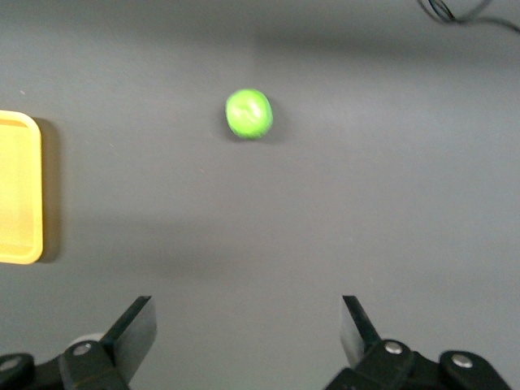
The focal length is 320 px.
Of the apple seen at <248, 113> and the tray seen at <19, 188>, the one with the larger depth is the tray.
